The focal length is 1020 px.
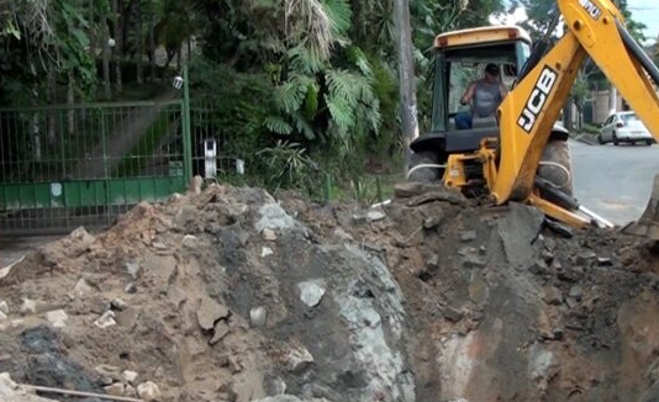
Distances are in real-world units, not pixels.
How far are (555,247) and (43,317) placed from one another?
5275 mm

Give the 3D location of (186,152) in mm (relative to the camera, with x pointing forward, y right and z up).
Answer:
(16663, -2332, 798)

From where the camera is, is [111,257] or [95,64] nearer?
[111,257]

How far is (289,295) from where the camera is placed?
9.70 m

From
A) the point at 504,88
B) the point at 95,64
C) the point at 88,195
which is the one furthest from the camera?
the point at 95,64

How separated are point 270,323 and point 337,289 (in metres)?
0.82

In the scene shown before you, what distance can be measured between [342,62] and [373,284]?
32.6ft

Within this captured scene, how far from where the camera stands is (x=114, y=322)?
858 centimetres

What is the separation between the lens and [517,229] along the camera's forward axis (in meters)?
10.8

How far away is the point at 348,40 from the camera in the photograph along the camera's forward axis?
19381mm

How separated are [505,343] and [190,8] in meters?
11.4

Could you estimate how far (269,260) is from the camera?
9981 mm

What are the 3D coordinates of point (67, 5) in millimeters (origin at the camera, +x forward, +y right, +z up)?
(16371, -4214, 3144)

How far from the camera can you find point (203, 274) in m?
9.55

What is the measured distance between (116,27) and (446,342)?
47.7 feet

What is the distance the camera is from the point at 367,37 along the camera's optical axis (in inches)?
850

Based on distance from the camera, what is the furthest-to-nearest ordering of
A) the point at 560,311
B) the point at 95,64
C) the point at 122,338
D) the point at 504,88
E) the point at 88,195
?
the point at 95,64
the point at 88,195
the point at 504,88
the point at 560,311
the point at 122,338

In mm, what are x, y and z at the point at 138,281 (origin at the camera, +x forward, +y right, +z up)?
(9229, -1725, -731)

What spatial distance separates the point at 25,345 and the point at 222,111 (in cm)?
1026

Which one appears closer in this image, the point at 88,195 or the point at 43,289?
the point at 43,289

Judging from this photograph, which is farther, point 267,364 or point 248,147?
point 248,147

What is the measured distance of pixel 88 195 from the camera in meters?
16.9

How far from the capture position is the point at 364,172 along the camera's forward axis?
2094 cm
